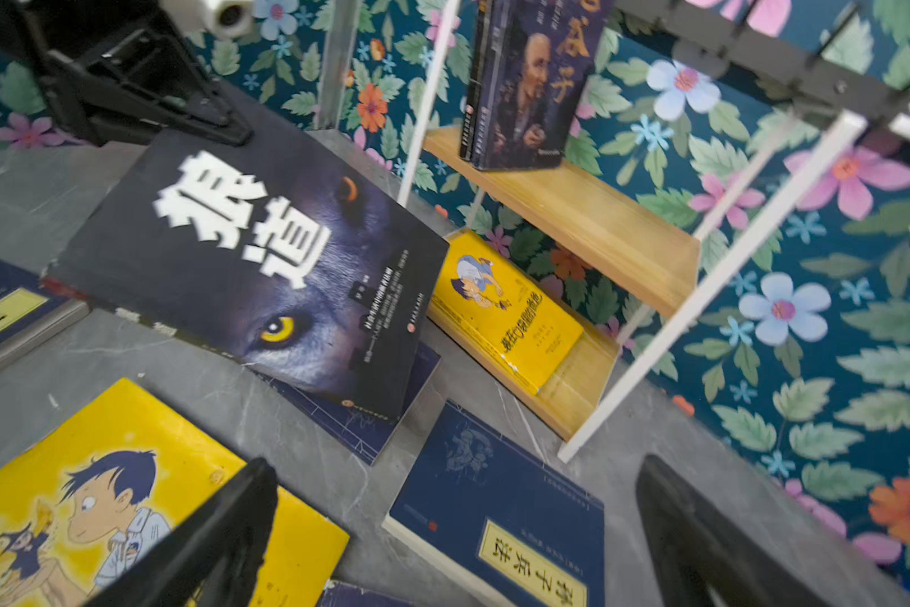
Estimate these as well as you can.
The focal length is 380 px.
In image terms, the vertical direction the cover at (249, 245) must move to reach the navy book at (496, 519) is down.
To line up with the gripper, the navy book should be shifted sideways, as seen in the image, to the left.
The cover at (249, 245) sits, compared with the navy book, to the left in the photo.
